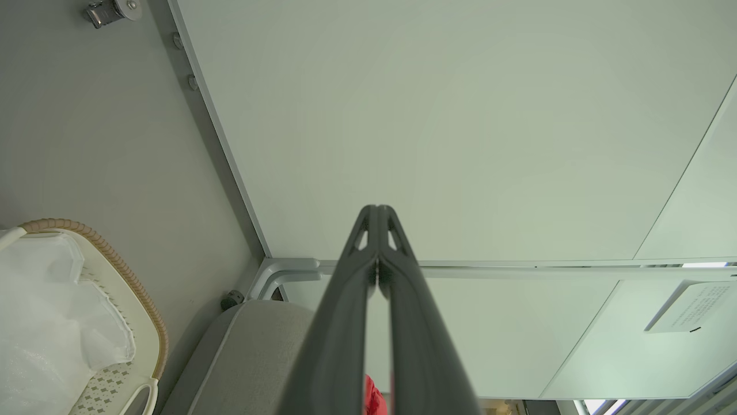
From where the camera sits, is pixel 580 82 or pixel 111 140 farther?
pixel 580 82

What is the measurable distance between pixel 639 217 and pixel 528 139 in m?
0.417

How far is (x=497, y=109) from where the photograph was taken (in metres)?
0.603

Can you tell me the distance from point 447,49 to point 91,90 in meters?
0.644

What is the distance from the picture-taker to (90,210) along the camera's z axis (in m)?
0.452

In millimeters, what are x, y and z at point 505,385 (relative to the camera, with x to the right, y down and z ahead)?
(661, 913, 1336)

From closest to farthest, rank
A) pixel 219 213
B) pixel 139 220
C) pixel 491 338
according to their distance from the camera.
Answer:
1. pixel 139 220
2. pixel 219 213
3. pixel 491 338

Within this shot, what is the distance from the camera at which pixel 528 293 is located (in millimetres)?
924

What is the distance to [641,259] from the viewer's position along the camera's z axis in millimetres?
802

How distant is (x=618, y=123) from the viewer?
585mm

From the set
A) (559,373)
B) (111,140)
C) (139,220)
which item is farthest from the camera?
(559,373)

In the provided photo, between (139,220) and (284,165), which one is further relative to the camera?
(284,165)

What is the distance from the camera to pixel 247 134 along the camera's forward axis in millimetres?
692

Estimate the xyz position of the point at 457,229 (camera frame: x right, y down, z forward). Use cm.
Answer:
(25.6, 9.0, 81.6)

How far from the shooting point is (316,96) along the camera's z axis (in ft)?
2.059

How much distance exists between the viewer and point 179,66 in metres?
0.644

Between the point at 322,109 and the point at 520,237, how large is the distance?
65.3 cm

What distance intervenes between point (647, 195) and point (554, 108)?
371 mm

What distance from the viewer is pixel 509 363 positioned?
1.208 metres

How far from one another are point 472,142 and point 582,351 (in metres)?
1.070

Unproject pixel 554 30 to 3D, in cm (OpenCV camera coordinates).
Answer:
(34.0, -30.9, 50.4)

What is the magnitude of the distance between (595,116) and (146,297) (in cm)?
88.4

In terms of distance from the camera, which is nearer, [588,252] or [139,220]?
[139,220]
